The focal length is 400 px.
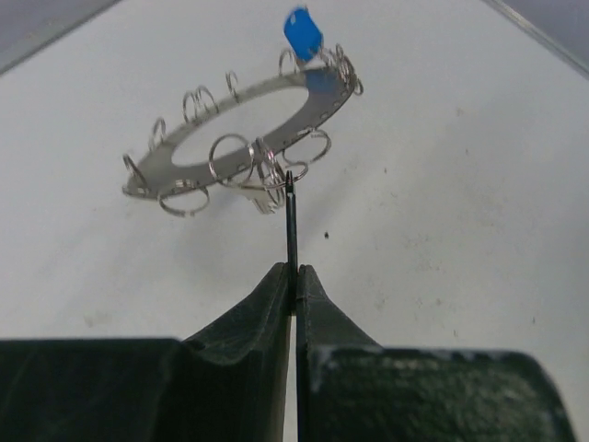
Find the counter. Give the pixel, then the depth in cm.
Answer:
(473,231), 42.9 cm

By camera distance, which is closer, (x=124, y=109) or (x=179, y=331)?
(x=179, y=331)

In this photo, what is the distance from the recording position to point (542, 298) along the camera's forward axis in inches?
16.23

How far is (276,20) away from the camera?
49.4 cm

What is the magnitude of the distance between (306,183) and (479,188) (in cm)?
20.0

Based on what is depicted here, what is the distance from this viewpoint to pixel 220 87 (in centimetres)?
45.4

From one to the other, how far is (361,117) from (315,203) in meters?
0.123

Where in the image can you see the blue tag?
(303, 31)

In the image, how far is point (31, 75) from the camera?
1.417 ft

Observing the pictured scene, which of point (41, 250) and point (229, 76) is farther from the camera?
point (229, 76)

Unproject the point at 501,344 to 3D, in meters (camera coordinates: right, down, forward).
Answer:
(0.209, 0.125, 0.390)

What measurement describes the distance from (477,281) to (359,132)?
0.680 ft

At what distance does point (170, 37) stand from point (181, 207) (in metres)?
0.213

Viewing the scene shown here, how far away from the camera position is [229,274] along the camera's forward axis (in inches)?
15.13

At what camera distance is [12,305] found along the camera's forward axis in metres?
0.355

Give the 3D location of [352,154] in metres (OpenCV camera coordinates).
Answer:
(0.065, -0.074, 0.444)

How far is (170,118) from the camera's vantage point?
1.422 ft

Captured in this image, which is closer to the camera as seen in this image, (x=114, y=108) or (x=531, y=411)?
(x=531, y=411)

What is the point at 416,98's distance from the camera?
47.9cm
